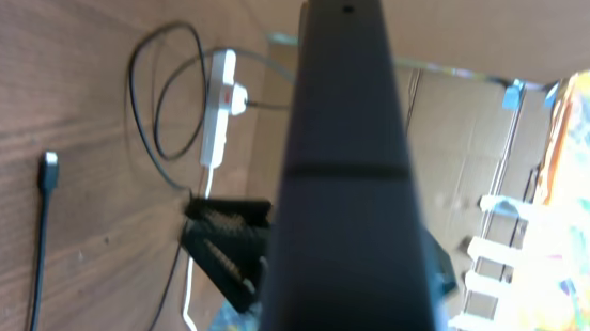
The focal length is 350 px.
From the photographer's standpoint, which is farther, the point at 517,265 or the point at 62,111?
the point at 517,265

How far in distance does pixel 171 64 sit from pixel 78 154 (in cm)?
19.2

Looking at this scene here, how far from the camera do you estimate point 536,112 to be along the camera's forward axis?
0.986m

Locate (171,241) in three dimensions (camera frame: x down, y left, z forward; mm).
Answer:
(124, 200, 566)

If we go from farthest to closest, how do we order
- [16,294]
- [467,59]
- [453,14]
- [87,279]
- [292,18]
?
[467,59] > [292,18] > [453,14] > [87,279] > [16,294]

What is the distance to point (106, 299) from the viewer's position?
402 mm

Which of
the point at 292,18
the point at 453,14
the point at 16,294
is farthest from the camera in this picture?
the point at 292,18

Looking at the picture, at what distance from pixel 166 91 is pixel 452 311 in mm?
1081

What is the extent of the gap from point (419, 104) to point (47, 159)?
3.103ft

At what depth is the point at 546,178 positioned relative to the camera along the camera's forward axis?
1004 mm

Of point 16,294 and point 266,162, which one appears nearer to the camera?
point 16,294

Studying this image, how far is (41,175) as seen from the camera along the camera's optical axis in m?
0.277

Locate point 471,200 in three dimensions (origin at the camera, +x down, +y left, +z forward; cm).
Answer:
(10.6, -54.0, 103.5)

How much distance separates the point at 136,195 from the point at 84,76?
0.548ft

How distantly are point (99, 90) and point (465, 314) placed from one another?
3.888 ft

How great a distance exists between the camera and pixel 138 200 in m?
0.437

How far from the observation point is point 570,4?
1.724 ft

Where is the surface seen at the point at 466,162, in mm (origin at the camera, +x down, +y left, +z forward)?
(-8, -515, 1023)

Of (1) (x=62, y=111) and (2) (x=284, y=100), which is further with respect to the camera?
(2) (x=284, y=100)

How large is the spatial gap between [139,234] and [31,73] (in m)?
0.254

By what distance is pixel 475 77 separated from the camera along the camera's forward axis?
0.993 m

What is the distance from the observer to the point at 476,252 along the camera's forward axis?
41.50 inches

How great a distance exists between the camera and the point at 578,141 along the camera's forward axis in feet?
3.240
